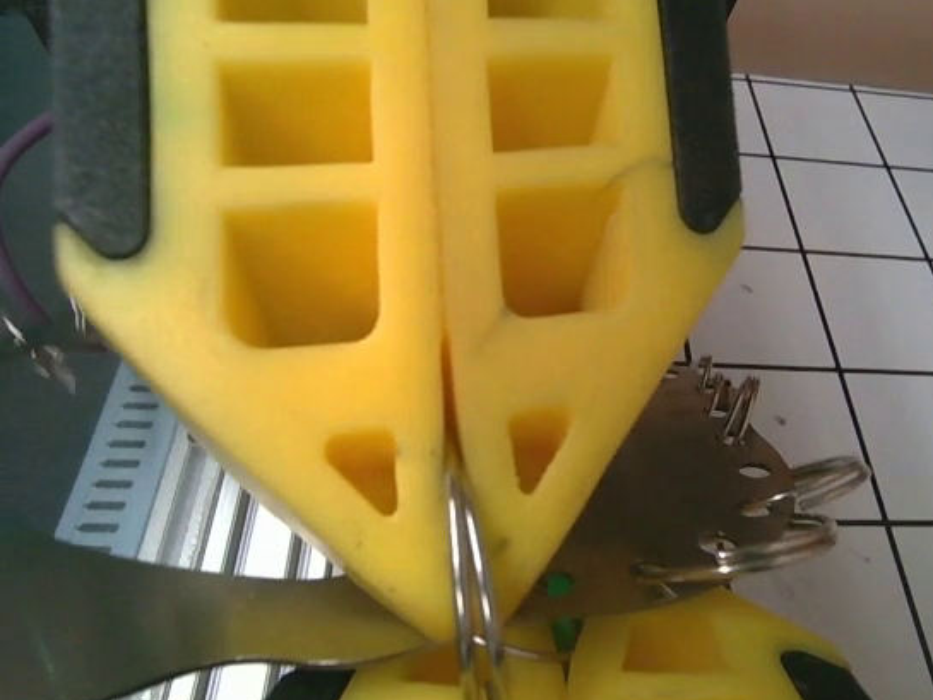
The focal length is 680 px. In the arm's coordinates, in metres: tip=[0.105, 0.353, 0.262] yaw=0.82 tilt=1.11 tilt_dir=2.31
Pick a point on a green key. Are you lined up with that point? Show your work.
Green key: pixel (557, 586)
Where the gripper would land if it went straight down: (562, 581)
Offset right in the image ≈ -0.004 m
Offset up in the image ≈ -0.006 m
Image right, in the arm's axes = (cos(yaw), sin(yaw)) = (cos(0.82), sin(0.82)) = (0.682, 0.731)
Image up, in the arm's axes = (-sin(yaw), cos(yaw)) = (-0.731, 0.682)
Move = offset right · image right + offset up · image up = -0.004 · (0.682, 0.731) + (-0.006) · (-0.731, 0.682) = (0.002, -0.007) m
New position = tip + move = (0.105, 0.353) + (0.002, -0.007) = (0.107, 0.346) m
Distance to move = √(0.002² + (-0.007)²) = 0.007 m
Lined up (within 0.02 m)? 0.007 < 0.02, so yes
